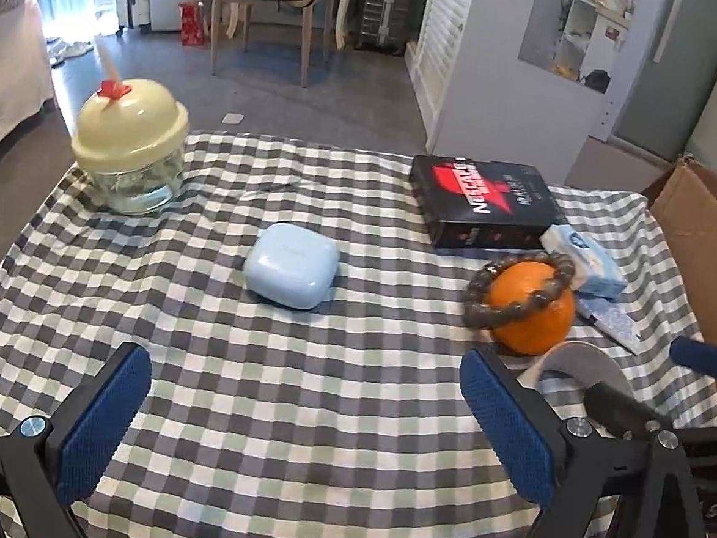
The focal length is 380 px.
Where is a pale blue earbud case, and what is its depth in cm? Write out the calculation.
Position in the image: (290, 266)
Edge pixels: (252, 248), (330, 282)
Size in the image = sqrt((330 - 252)**2 + (282 - 248)**2) = 85 px
True size ~ 4.8 cm
Depth = focal length * true size / size in the image = 380 * 4.8 / 85 = 21.5 cm
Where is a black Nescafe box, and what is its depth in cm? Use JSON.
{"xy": [473, 203], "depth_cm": 24.7}
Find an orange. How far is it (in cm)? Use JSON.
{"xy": [531, 335], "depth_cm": 17.5}
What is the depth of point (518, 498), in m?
0.131
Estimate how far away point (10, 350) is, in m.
0.160
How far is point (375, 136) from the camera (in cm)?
137.9
